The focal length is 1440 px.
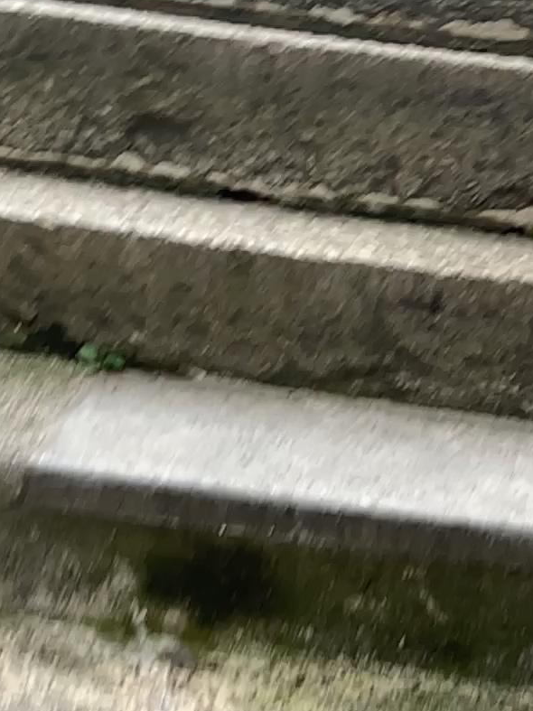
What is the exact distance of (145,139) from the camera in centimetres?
168

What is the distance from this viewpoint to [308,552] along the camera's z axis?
1.20 meters

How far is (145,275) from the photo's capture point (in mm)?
1446

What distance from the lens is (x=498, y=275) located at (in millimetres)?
1414

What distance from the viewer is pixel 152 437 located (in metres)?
1.30

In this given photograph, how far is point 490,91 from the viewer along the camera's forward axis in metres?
1.62

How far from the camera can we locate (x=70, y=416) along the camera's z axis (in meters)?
1.33

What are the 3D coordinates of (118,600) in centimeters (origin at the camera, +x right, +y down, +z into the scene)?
(-13, 21, 123)

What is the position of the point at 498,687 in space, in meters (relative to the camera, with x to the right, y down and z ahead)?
(0.20, 0.28, 1.20)

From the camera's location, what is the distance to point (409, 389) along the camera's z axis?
56.2 inches

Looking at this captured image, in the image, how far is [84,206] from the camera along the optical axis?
152cm
